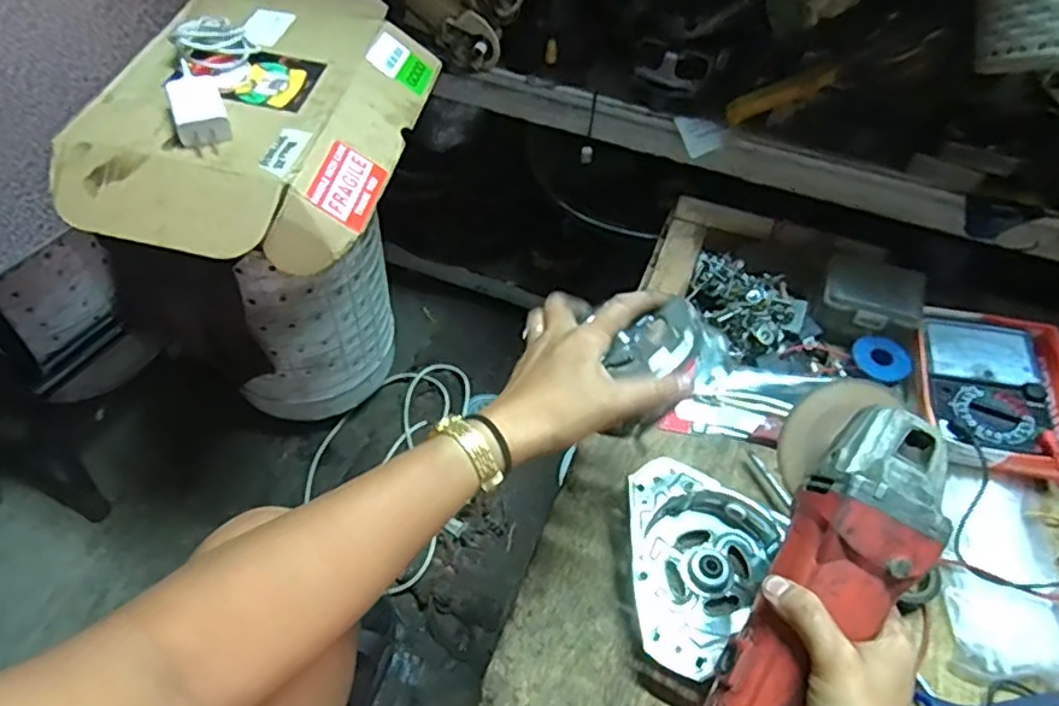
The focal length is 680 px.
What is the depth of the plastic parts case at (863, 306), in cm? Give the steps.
Opposite edges: (814, 306), (923, 306)
Physical size ≈ 11.2 cm
Size in pixels = 923 - 814 = 109 px
Depth = focal length × physical size / size in pixels = 680 × 11.2 / 109 = 69.9 cm
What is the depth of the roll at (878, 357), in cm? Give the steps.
Opposite edges: (851, 360), (912, 360)
Physical size ≈ 5.9 cm
Size in pixels = 912 - 851 = 61 px
Depth = focal length × physical size / size in pixels = 680 × 5.9 / 61 = 65.8 cm
